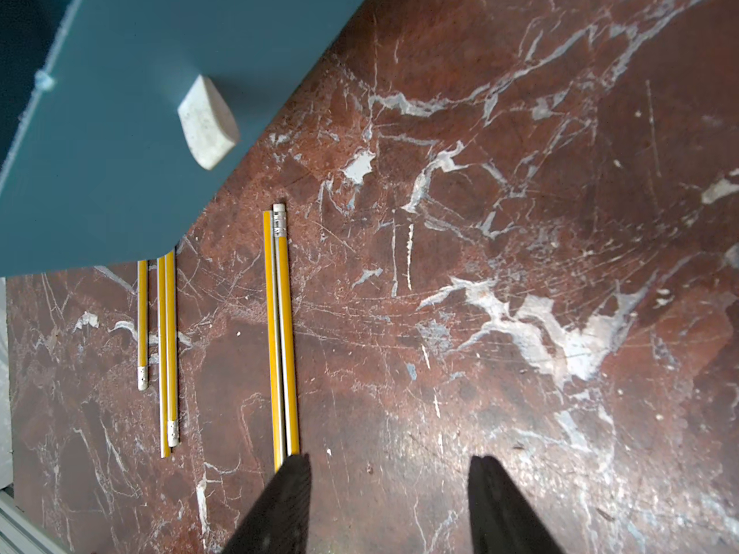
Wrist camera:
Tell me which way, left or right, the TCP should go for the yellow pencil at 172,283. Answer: left
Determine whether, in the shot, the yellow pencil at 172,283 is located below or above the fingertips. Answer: above
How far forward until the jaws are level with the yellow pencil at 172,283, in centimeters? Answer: 19.8
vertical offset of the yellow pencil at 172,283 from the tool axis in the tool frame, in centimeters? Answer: 7.2 down
